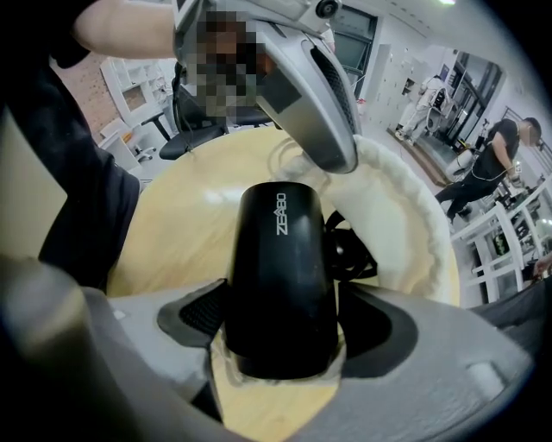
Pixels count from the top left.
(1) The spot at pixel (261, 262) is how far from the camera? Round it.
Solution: 9 centimetres from the camera.
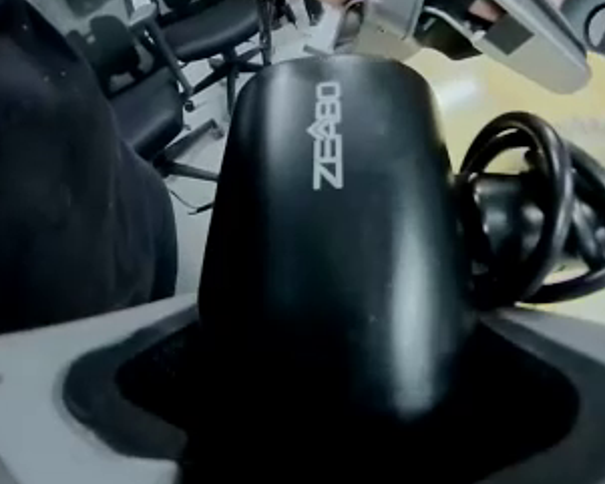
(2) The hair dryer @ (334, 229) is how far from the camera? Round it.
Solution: 9 centimetres from the camera.
